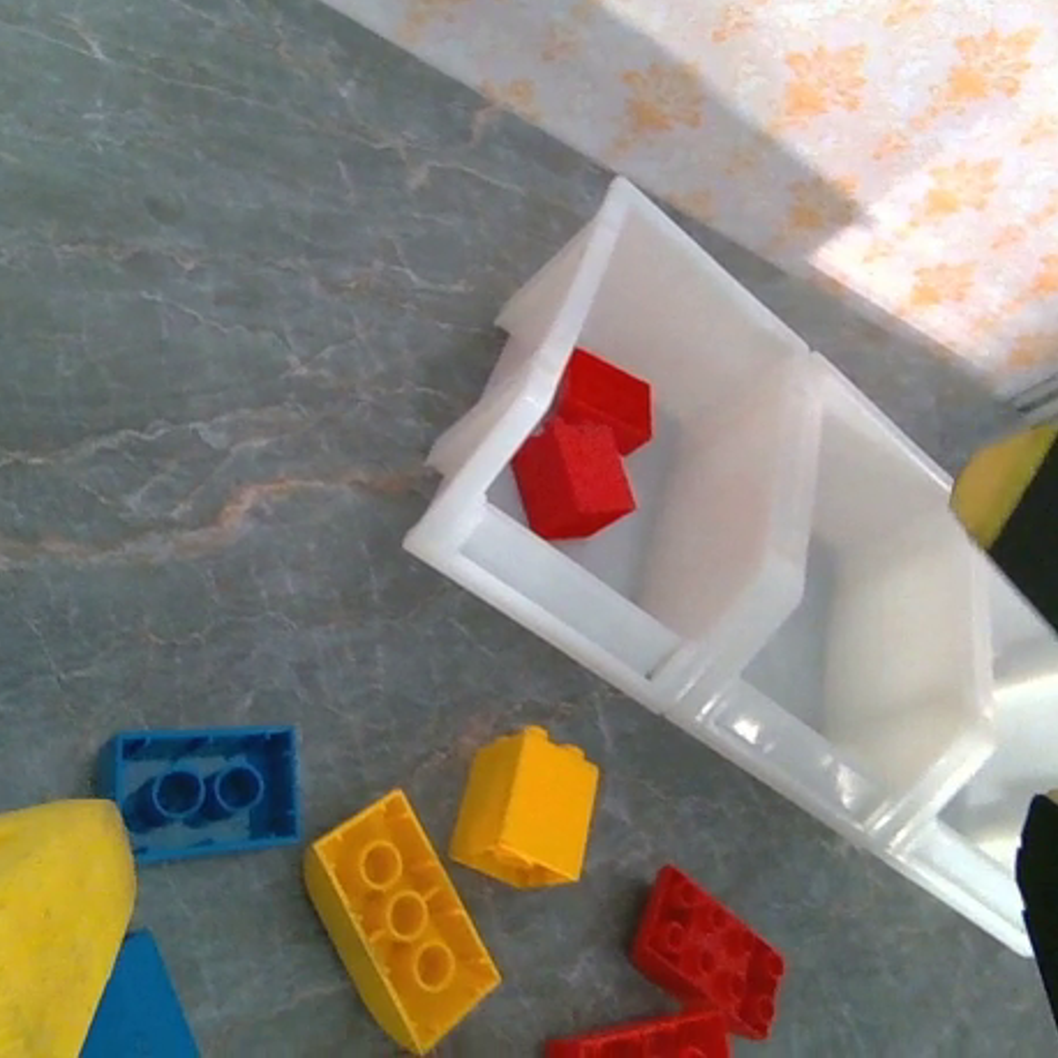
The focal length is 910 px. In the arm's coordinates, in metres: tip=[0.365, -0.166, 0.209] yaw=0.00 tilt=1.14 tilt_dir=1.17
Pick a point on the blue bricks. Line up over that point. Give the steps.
Blue bricks: at (195, 784)
Going straight down, the gripper lands at: (77, 962)
Offset right in the picture ≈ 0.014 m
Offset up in the picture ≈ 0.042 m
Picture right, in the arm's axes = (cos(yaw), sin(yaw)) = (cos(0.00), sin(0.00)) = (1.000, 0.000)
Picture up, in the arm's axes = (-sin(yaw), cos(yaw)) = (0.000, 1.000)
Move = offset right * picture right + offset up * picture up = 0.014 * (1.000, 0.000) + 0.042 * (0.000, 1.000) = (0.014, 0.042) m
New position = tip + move = (0.365, -0.166) + (0.014, 0.042) = (0.379, -0.124) m
Length of the move = sqrt(0.014^2 + 0.042^2) = 0.044 m
Lined up to begin with (within 0.02 m)? 0.044 >= 0.02, so no
